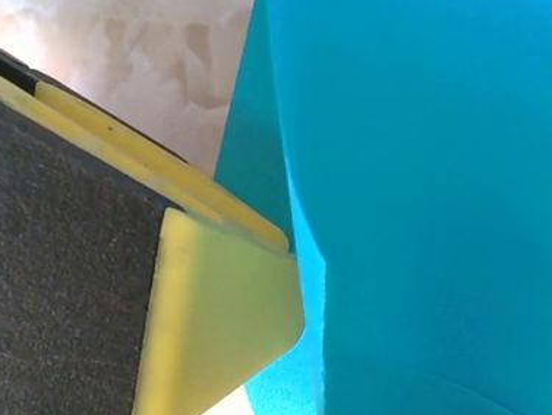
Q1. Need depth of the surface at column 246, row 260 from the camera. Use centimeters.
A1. I'd estimate 8.8 centimeters.

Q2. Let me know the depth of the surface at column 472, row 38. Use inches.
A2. Close to 4.2 inches.

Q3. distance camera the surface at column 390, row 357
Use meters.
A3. Around 0.111 meters.

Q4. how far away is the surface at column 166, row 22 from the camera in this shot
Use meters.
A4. Estimated at 0.164 meters.

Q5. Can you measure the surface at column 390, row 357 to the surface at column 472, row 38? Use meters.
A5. Best guess: 0.063 meters.

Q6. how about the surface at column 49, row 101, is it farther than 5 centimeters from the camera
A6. yes

